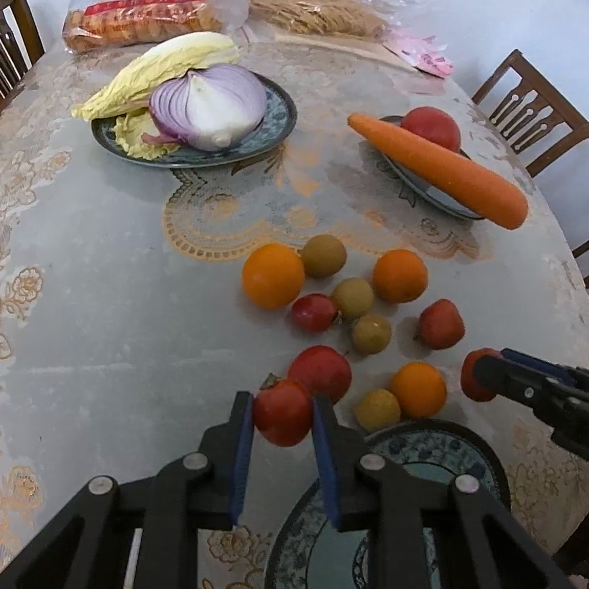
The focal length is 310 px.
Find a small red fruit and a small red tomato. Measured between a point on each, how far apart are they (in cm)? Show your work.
Small red fruit: pixel (313, 312), depth ≈ 16.9 cm
Small red tomato: pixel (322, 370), depth ≈ 14.8 cm
Offset in the image plane ≈ 2.8 cm
Depth offset = 16.9 − 14.8 = 2.1 cm
Straight-line distance = √(offset in the image plane² + depth offset²) = √(2.8² + 2.1²) = 3.5 cm
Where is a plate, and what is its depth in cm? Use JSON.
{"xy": [316, 577], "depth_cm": 12.8}
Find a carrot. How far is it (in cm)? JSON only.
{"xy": [472, 185], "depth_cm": 20.8}
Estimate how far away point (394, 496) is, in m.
0.06
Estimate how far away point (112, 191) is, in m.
0.19
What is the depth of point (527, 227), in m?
0.30
